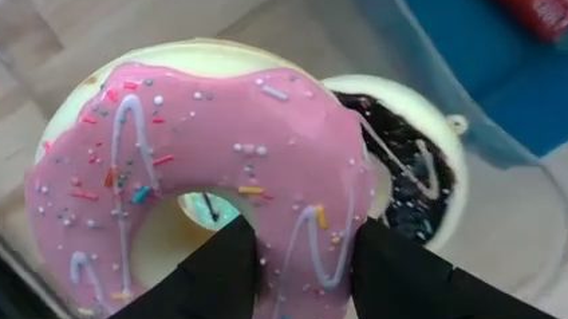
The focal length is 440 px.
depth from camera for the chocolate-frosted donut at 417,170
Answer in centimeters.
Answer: 15.5 centimeters
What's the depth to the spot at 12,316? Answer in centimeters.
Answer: 23.6 centimeters
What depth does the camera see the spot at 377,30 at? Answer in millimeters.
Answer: 227 millimeters
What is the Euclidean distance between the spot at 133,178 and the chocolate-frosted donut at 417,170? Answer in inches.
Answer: 4.1 inches
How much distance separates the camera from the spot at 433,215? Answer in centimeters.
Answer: 15.8 centimeters
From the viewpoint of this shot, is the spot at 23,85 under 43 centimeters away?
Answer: Yes
